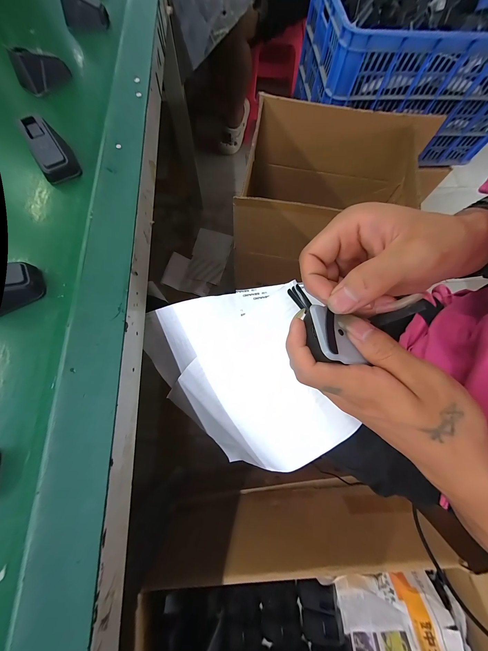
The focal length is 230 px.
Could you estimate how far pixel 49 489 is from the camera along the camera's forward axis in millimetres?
192

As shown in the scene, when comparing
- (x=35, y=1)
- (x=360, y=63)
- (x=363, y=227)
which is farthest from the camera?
(x=35, y=1)

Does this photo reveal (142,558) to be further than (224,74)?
No

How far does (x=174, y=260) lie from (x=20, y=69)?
28.28 inches

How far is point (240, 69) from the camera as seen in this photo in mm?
1035

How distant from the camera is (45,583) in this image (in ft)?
0.578

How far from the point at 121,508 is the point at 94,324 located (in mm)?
177

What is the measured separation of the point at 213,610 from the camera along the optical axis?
0.408 metres

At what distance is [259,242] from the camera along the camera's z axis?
620mm

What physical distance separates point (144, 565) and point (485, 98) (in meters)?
1.339

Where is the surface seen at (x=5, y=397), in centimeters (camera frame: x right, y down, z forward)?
(-22.3, 6.7, 21.5)

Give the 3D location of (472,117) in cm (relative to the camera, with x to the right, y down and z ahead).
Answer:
(63.8, -58.0, 64.2)

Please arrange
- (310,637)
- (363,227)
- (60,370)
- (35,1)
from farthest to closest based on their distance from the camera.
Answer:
1. (35,1)
2. (310,637)
3. (60,370)
4. (363,227)

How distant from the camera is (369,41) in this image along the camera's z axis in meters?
0.482

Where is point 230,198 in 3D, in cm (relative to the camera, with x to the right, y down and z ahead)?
(-6.9, -63.8, 116.2)

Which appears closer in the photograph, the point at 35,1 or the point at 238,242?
the point at 238,242

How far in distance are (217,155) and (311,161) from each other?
0.764 metres

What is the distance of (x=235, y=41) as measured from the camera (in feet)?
2.977

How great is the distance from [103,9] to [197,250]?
0.703 meters

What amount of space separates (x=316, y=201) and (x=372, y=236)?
2.659ft

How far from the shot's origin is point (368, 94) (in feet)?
1.944

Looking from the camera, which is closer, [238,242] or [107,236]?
[107,236]

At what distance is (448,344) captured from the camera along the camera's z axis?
0.290 metres
